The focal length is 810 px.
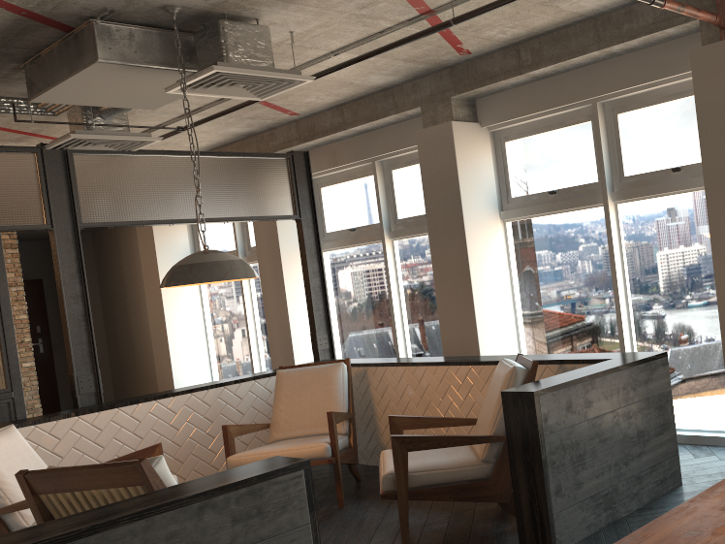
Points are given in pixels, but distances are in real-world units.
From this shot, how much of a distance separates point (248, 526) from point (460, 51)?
13.7 ft

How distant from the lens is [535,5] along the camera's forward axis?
5.14m

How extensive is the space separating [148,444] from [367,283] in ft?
9.28

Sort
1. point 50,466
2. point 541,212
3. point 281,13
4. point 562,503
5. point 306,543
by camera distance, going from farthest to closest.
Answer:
1. point 541,212
2. point 281,13
3. point 562,503
4. point 50,466
5. point 306,543

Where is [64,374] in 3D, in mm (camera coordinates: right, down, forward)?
(-4236, 1562, 14419)

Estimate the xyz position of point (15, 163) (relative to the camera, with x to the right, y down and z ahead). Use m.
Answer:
(-2.36, -0.78, 7.00)

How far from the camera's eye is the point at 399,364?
6351 millimetres

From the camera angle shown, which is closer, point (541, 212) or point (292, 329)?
point (541, 212)

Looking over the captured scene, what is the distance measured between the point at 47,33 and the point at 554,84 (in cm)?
319

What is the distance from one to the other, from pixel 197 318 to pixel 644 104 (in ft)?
23.8

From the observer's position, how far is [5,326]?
788 cm

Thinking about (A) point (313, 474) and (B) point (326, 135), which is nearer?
(A) point (313, 474)

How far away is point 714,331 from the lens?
209 inches

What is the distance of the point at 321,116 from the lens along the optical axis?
8.25m

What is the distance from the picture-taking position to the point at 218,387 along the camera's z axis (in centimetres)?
683

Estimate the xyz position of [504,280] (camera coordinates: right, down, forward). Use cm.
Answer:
(116, 7, 686)

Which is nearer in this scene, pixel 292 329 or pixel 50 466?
pixel 50 466

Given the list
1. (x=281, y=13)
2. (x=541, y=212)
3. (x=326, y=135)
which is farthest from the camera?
(x=326, y=135)

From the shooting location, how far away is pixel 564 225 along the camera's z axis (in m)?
6.41

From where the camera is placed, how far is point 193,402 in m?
6.72

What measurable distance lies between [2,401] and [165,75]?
3.53m

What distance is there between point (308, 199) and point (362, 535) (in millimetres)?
4023

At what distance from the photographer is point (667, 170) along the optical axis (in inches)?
218
